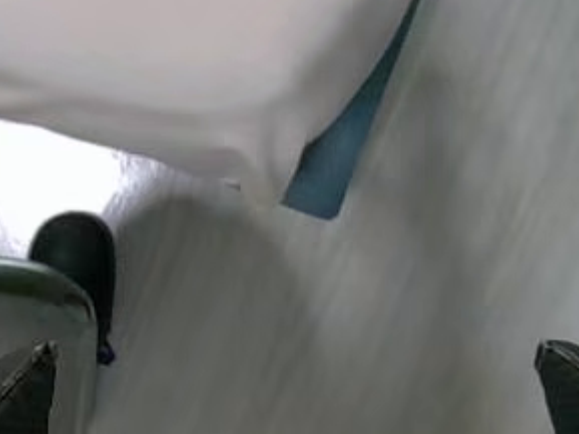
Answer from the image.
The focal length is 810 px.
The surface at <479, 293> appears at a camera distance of 657 mm.
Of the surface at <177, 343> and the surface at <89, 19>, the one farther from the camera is the surface at <177, 343>.
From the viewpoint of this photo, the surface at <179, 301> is 629 mm away.
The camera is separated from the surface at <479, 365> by 663 mm.
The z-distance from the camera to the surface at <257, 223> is 631 mm.
